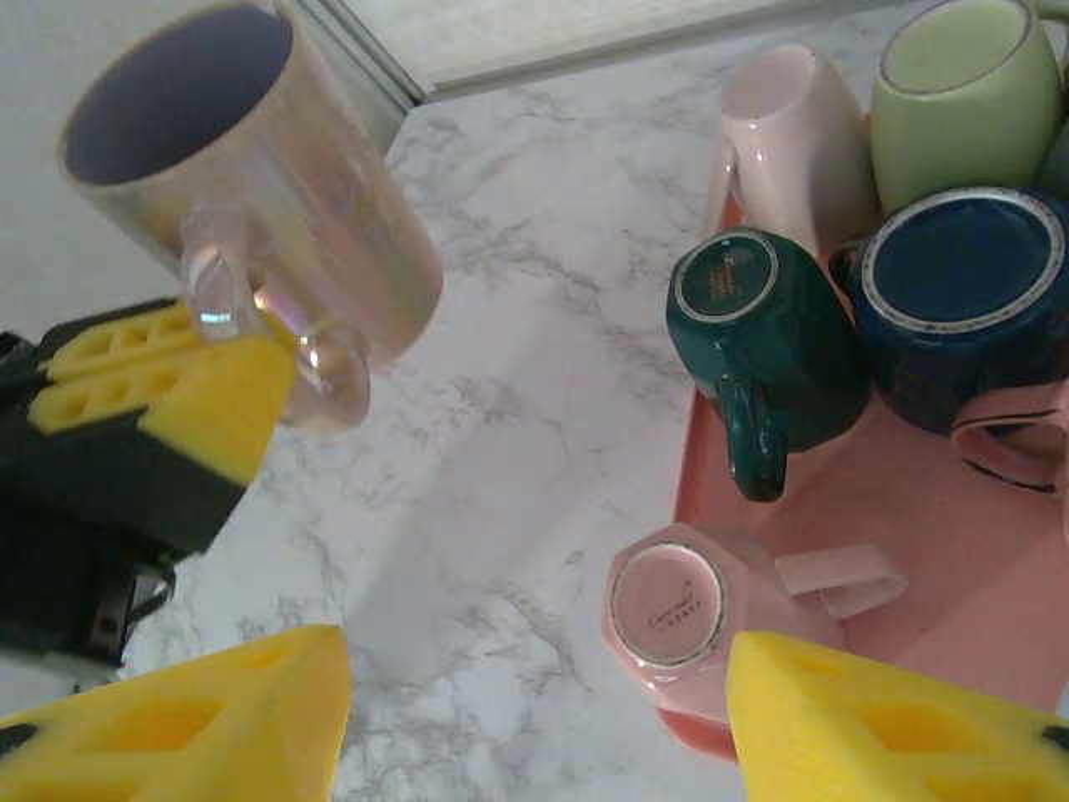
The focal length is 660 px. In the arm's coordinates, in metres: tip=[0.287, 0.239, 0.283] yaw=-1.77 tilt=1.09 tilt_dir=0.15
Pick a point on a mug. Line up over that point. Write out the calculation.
Mug: pixel (253, 186)
Going straight down, the gripper lands at: (874, 764)
Offset right in the picture ≈ -0.083 m
Offset up in the picture ≈ 0.131 m
Picture right, in the arm's axes = (cos(yaw), sin(yaw)) = (cos(-1.77), sin(-1.77)) = (-0.198, -0.980)
Picture up, in the arm's axes = (-sin(yaw), cos(yaw)) = (0.980, -0.198)
Move = offset right × picture right + offset up × picture up = -0.083 × (-0.198, -0.980) + 0.131 × (0.980, -0.198) = (0.145, 0.055) m
Target = tip + move = (0.287, 0.239) + (0.145, 0.055) = (0.432, 0.294) m
Distance to move = √(0.145² + 0.055²) = 0.155 m
Lined up before moving (within 0.02 m)? 0.155 ≥ 0.02, so no
